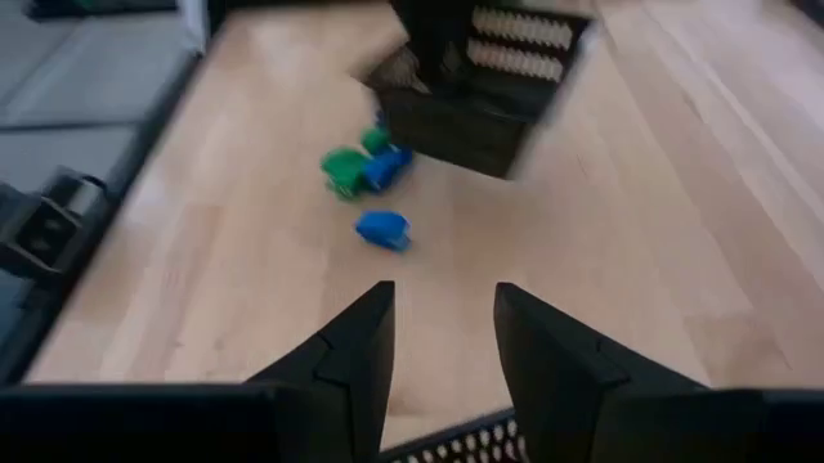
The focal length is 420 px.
1. How far ahead of your fingertips is the black slatted basket at (x=513, y=50), counting only the way the gripper faces?
(A) 19.2 inches
(B) 9.7 inches
(C) 37.9 inches
B
2. How far should you strafe to line up with the black slatted basket at (x=513, y=50)?
(A) right by 2.6 inches
(B) left by 2.6 inches
A
3. For the hand to aim right at the black slatted basket at (x=513, y=50), up or down according to its camera?
(A) up
(B) down
A
